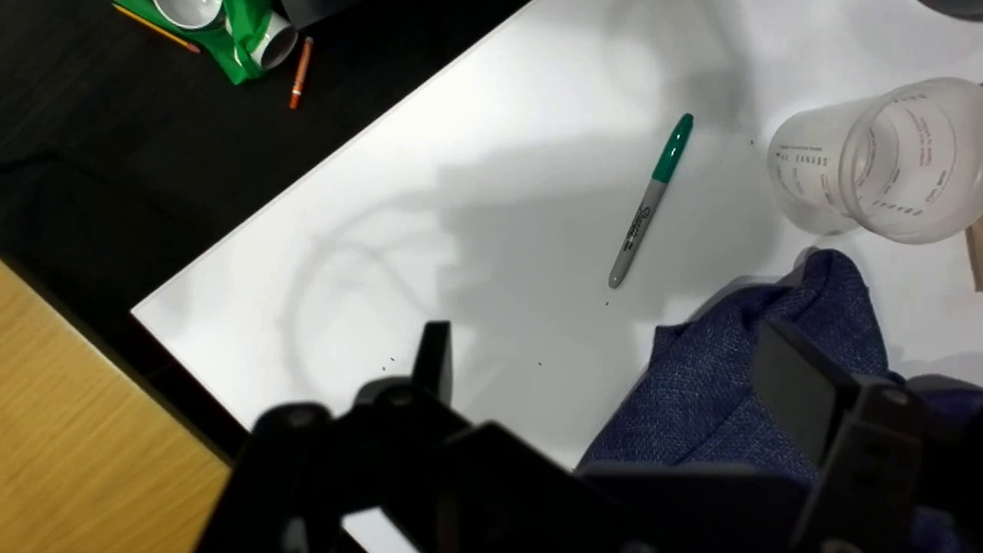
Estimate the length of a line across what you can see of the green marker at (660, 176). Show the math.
Physical size ≈ 13.4 cm
Edges: (612, 288), (688, 113)
Size in the image = √((688 - 612)² + (288 - 113)²) = 191 px
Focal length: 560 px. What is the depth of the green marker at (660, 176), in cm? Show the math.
Distance = focal length · physical size / size in the image = 560 · 13.4 / 191 = 39.3 cm
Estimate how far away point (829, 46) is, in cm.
39.9
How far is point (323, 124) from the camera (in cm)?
110.4
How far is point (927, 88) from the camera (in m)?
0.32
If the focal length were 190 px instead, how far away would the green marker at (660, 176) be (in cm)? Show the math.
Distance = focal length · physical size / size in the image = 190 · 13.4 / 191 = 13.3 cm
